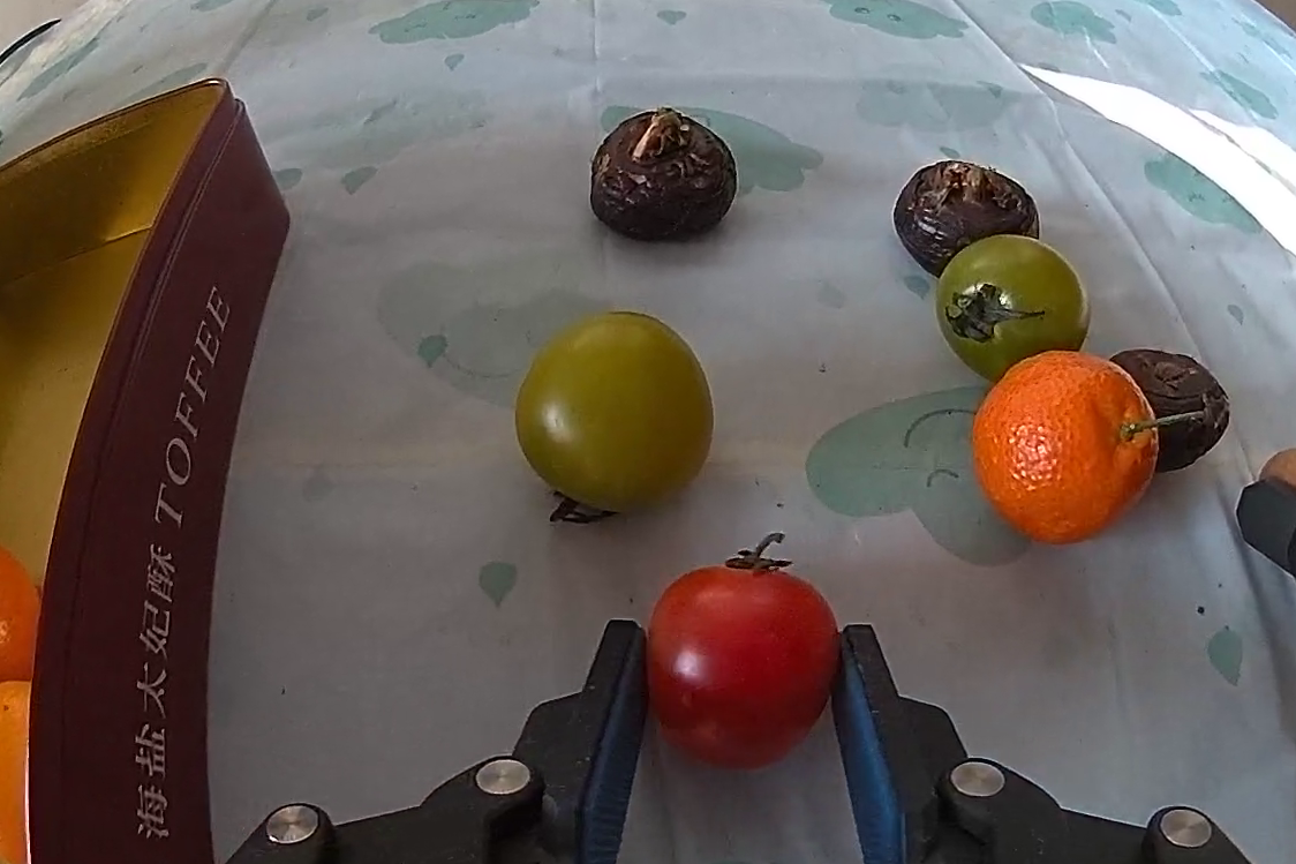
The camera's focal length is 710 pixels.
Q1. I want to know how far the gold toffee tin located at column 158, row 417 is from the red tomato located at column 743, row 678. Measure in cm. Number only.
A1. 12.3

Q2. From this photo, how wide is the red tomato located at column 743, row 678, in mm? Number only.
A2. 32

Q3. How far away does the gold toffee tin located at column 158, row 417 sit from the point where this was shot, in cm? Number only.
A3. 10.6

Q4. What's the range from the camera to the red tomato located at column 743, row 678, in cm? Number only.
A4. 10.2

